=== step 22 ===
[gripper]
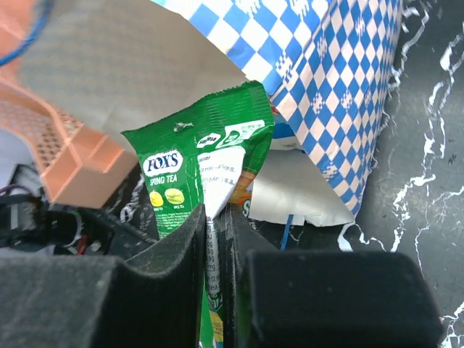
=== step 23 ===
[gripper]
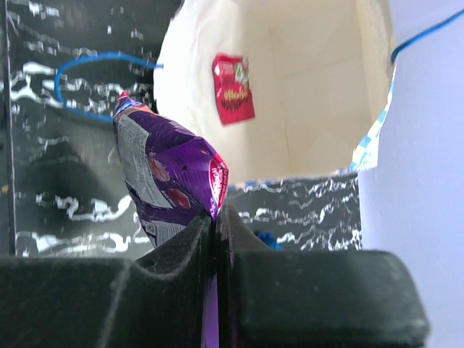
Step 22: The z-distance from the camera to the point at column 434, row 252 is 278 millimeters.
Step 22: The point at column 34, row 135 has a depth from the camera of 563 millimeters.
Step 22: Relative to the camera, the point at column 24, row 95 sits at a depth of 602 millimeters.
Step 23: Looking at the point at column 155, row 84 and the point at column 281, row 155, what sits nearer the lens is the point at column 155, row 84.
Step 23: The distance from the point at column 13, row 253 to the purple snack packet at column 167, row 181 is 226 millimeters.
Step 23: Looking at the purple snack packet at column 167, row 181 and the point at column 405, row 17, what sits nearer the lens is the purple snack packet at column 167, row 181.
